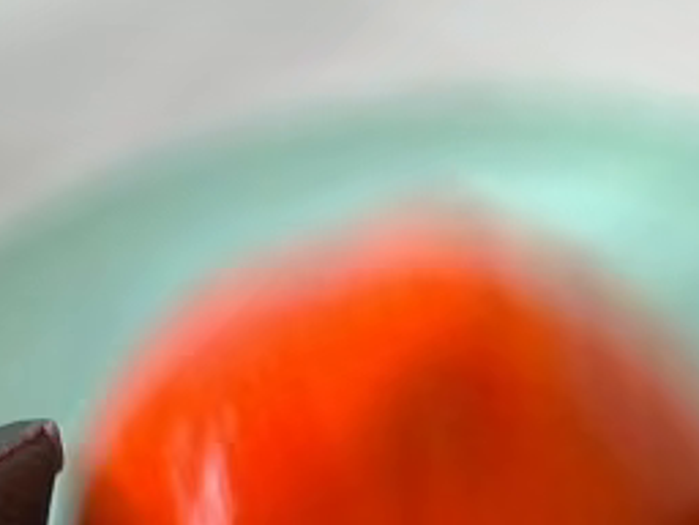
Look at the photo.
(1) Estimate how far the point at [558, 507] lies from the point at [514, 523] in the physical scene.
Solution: 4 millimetres.
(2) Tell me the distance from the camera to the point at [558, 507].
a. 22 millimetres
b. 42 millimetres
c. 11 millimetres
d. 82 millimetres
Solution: d. 82 millimetres
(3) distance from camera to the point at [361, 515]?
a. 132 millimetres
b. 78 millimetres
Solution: b. 78 millimetres
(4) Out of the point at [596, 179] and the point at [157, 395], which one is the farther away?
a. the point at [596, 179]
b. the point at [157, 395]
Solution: a. the point at [596, 179]
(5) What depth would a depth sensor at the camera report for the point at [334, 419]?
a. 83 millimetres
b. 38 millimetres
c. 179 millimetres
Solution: a. 83 millimetres
